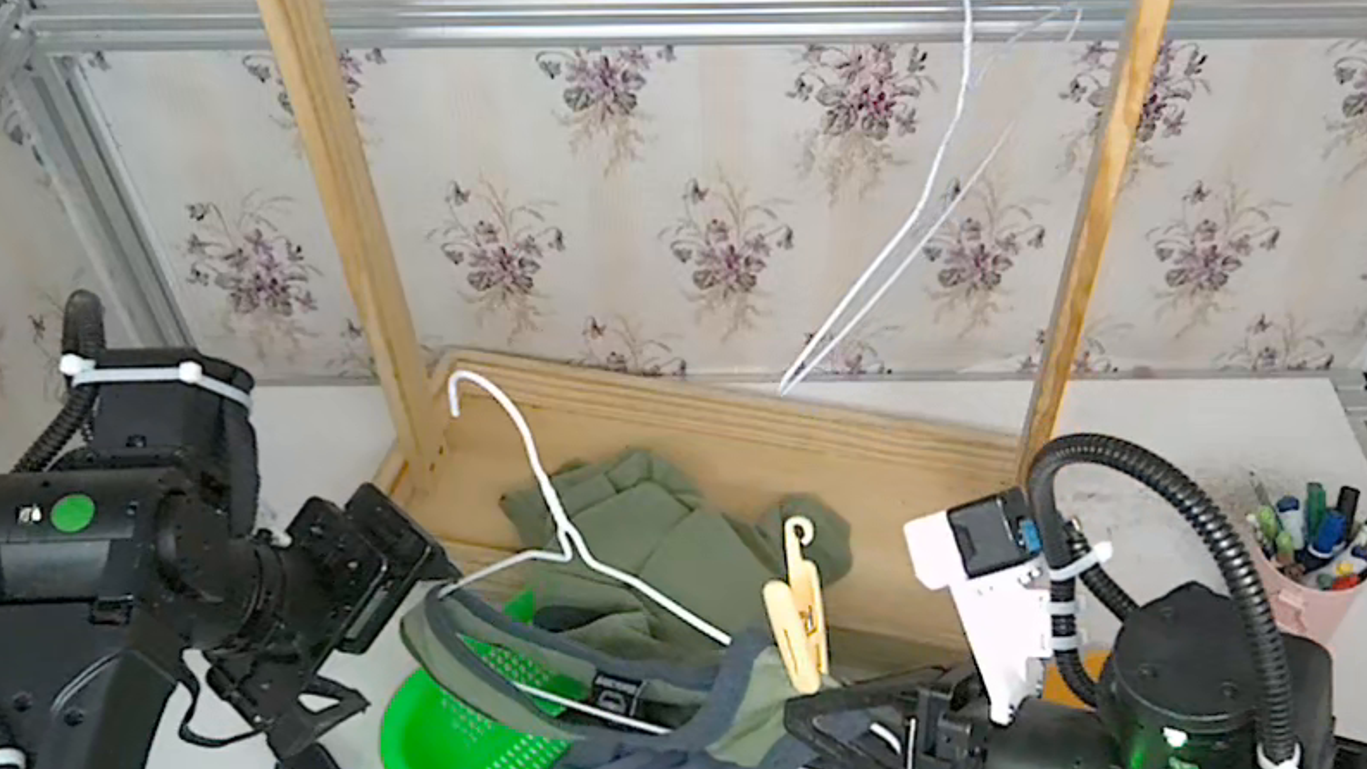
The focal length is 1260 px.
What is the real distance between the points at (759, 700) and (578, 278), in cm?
69.2
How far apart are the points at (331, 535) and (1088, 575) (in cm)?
37.3
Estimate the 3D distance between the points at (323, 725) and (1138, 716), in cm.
43.3
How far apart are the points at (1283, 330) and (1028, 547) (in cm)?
86.6
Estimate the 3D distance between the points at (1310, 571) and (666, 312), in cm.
62.1
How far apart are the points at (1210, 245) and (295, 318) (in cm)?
87.3
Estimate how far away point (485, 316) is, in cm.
121.4
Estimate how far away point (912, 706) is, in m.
0.529
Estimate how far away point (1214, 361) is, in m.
1.276
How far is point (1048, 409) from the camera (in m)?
0.894
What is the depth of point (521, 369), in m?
1.201
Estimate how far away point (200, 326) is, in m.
1.211
